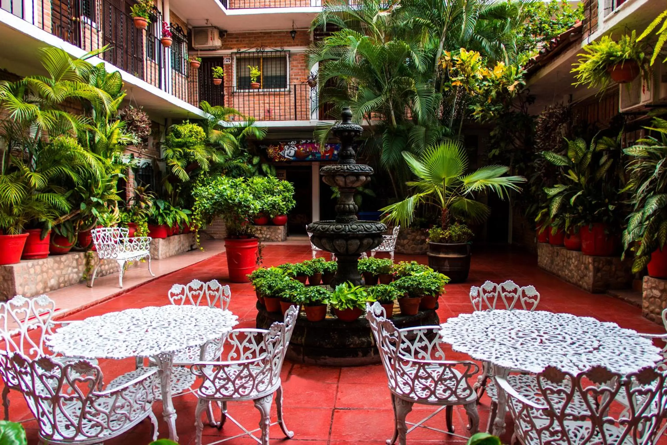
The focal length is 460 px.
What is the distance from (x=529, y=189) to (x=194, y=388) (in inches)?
300

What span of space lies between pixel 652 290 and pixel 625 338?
3.22 m

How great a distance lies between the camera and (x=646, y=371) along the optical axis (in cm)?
164

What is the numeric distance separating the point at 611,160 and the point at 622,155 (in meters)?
0.21

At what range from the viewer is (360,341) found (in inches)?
151

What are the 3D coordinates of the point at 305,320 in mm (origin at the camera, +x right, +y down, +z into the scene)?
(-240, 839, 3947)

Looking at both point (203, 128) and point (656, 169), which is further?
point (203, 128)

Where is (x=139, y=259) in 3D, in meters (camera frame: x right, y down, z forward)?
(-2.91, 0.55, 6.91)

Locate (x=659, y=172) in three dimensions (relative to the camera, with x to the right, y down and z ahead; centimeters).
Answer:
(315, -48, 447)

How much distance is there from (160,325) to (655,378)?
2418 mm

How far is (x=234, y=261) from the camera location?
7.14m

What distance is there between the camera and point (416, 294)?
4156mm

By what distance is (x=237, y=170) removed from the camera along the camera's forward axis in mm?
11641

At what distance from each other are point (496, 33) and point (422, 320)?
7674 mm

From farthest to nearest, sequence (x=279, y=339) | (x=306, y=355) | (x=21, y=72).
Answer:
(x=21, y=72)
(x=306, y=355)
(x=279, y=339)

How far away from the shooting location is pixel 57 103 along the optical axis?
7.02 metres

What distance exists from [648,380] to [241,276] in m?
6.12

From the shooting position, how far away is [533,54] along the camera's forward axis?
9.33m

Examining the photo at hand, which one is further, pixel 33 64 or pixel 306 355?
pixel 33 64

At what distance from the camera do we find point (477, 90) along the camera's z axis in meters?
8.21

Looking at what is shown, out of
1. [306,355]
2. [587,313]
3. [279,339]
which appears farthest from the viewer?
[587,313]

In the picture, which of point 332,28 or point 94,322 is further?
point 332,28

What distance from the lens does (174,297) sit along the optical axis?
358 centimetres
